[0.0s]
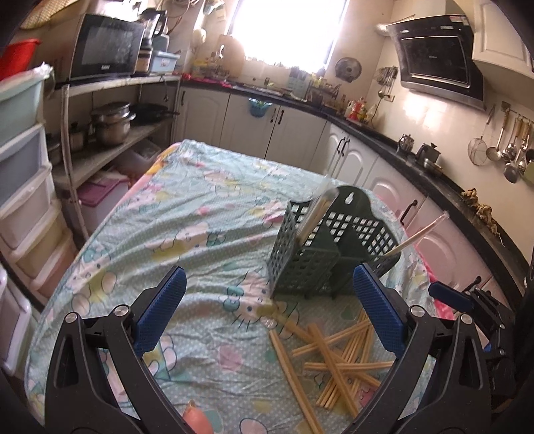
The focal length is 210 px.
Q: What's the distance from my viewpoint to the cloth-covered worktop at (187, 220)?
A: 35.3 cm
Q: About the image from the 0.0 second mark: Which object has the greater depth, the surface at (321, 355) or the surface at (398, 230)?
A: the surface at (398, 230)
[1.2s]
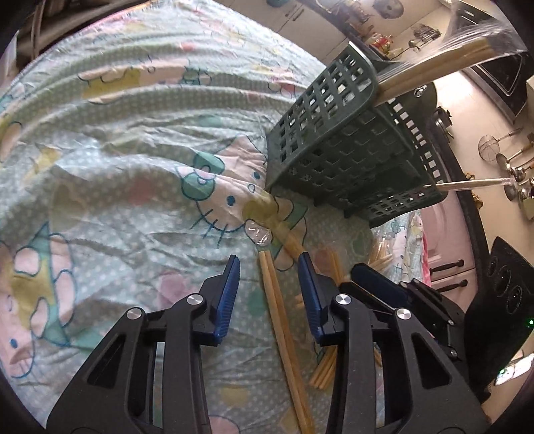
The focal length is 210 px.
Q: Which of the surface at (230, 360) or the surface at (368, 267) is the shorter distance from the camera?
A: the surface at (230, 360)
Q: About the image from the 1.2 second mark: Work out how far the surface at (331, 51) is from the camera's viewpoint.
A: 115.0 cm
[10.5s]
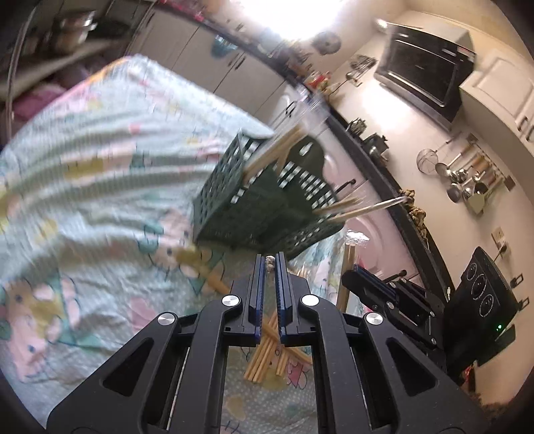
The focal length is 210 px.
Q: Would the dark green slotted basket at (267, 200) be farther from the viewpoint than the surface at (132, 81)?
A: no
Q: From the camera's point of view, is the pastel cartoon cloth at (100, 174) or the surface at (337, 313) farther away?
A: the pastel cartoon cloth at (100, 174)
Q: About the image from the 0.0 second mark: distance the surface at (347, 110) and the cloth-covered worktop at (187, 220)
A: 196.5 cm
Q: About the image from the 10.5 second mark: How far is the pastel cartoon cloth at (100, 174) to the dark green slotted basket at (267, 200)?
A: 20.3 cm
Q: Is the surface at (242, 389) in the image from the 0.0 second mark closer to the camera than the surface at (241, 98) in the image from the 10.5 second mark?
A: yes
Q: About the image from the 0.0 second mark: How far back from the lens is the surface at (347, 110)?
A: 174.2 cm
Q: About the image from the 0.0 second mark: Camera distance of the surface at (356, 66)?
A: 164.5 cm
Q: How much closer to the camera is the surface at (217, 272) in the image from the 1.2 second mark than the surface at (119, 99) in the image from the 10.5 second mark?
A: 14.7 cm
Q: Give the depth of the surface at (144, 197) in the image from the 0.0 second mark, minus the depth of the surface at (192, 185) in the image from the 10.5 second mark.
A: 8.4 cm
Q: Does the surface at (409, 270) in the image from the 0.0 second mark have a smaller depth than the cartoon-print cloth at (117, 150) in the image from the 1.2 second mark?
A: no
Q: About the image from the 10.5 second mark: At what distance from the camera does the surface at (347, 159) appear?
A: 79.3 cm
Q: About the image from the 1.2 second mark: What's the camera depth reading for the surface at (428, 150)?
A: 19.1 cm
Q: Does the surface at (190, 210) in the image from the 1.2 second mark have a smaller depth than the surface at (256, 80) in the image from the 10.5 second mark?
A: yes
